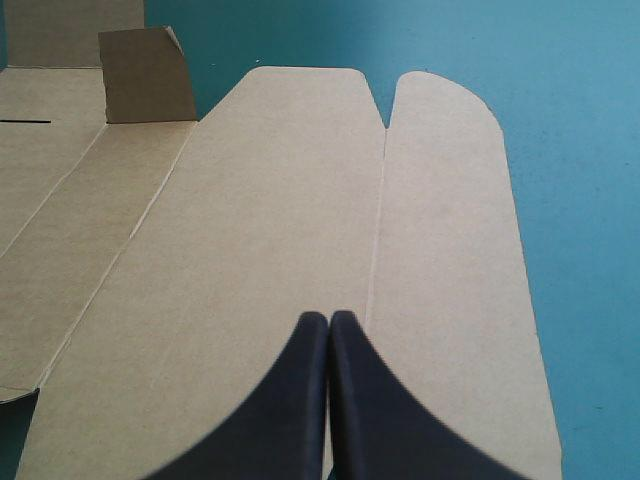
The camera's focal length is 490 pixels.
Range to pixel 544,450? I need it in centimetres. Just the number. 25.3
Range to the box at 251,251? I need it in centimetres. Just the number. 36.1
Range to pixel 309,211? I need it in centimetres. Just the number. 38.8
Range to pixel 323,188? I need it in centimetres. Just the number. 40.7
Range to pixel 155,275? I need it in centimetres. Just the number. 34.9
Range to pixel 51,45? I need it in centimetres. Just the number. 55.9
